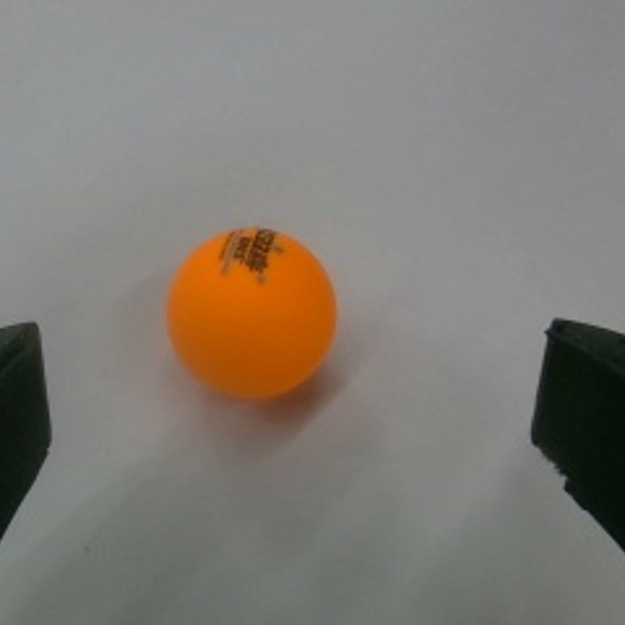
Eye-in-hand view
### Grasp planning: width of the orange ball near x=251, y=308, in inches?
1.5 inches

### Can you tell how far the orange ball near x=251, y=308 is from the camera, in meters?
0.117 meters

